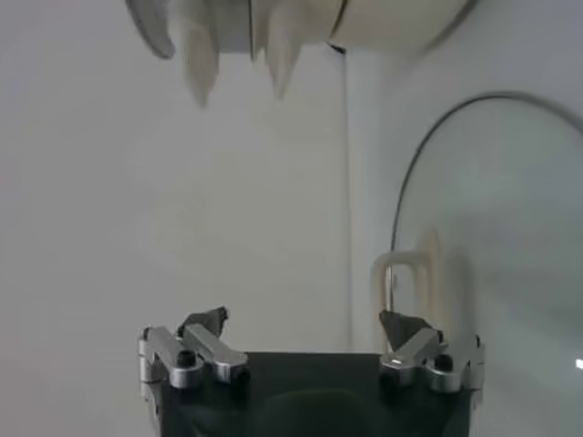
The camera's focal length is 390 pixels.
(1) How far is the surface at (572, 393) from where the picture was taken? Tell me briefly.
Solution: That's 18.9 centimeters.
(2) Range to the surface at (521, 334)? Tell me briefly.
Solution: Maybe 22.0 centimeters.
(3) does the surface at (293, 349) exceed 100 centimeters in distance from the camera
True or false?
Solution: False
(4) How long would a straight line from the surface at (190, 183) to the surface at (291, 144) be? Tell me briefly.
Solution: ~16.1 centimeters
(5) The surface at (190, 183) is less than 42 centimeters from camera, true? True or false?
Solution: False
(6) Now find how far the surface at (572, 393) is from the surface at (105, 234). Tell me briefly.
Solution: I'd say 57.2 centimeters.
